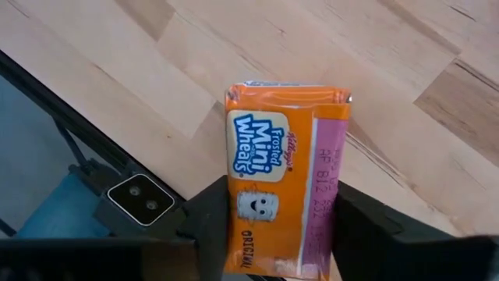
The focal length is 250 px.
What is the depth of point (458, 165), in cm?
18.5
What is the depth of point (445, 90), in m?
0.18
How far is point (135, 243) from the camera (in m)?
0.04
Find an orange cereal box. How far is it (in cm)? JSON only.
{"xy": [281, 179], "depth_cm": 8.5}
